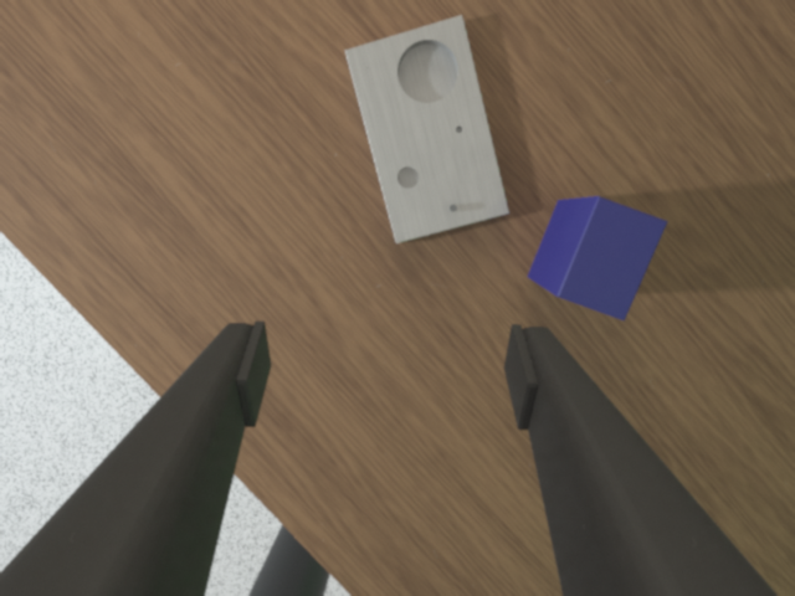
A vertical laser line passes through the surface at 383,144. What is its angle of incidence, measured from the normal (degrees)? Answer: 0
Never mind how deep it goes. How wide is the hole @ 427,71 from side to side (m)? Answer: 0.039
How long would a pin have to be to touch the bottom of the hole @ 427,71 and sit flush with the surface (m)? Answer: 0.010
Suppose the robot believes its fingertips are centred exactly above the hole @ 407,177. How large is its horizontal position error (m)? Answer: 0.051
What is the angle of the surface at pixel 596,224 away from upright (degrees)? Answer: 89
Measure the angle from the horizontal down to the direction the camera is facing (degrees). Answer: 81
